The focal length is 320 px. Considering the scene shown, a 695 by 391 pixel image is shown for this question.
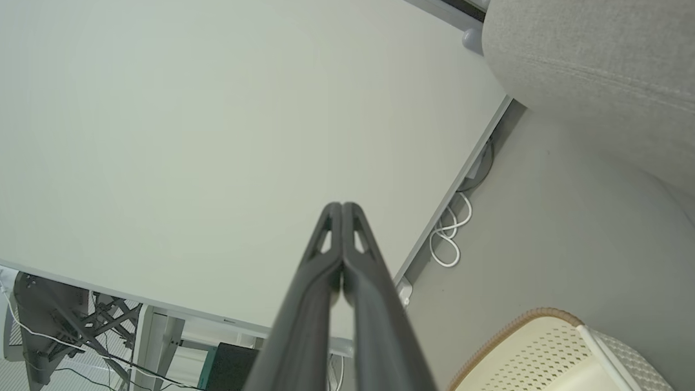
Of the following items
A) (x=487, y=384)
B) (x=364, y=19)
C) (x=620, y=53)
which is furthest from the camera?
(x=364, y=19)

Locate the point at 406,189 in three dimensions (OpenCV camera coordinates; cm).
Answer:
(15.2, -1.5, 81.9)

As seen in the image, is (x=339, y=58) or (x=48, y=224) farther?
(x=48, y=224)

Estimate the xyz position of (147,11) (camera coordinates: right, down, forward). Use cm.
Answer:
(-38.2, -35.2, 58.7)

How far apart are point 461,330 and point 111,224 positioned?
90.3 cm

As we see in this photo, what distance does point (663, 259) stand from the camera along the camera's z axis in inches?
16.61

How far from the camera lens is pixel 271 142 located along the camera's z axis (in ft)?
2.395

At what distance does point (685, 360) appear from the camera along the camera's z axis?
14.35 inches

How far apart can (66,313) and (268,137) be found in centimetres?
107.9

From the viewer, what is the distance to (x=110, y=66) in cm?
62.3

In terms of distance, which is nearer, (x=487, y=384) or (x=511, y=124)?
(x=487, y=384)

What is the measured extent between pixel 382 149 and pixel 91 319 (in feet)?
4.307

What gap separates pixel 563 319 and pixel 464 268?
1.419 feet

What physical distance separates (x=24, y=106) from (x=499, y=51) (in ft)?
2.982

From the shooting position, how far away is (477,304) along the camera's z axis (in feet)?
2.362

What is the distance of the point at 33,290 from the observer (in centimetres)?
93.7

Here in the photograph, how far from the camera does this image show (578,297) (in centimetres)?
51.6

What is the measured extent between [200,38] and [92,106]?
0.283 metres

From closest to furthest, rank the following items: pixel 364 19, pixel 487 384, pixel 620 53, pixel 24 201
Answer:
pixel 620 53 → pixel 487 384 → pixel 364 19 → pixel 24 201

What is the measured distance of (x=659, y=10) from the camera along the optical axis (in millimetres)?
174

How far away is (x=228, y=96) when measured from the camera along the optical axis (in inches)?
26.53

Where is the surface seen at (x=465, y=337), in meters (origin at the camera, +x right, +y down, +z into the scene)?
(0.270, 0.328, 0.721)
